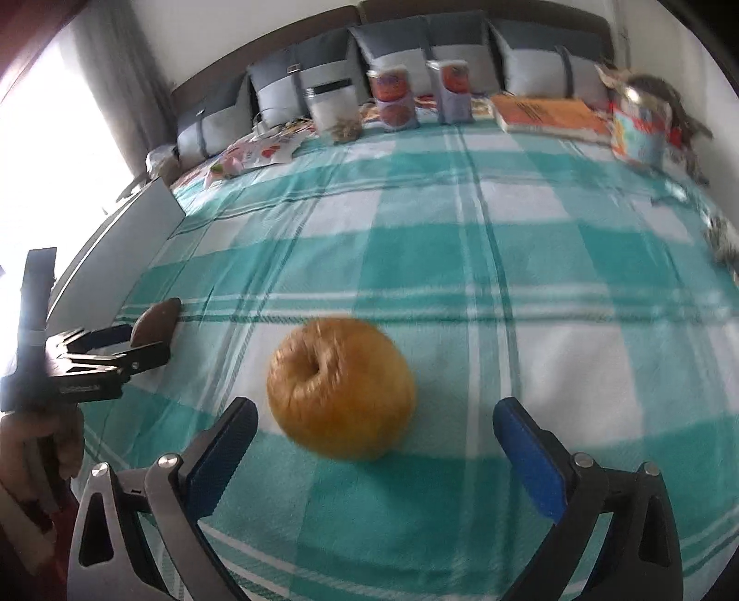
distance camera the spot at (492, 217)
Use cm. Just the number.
21.3
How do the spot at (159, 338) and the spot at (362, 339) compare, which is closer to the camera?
spot at (362, 339)
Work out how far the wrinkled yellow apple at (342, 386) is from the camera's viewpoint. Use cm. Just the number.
10.0
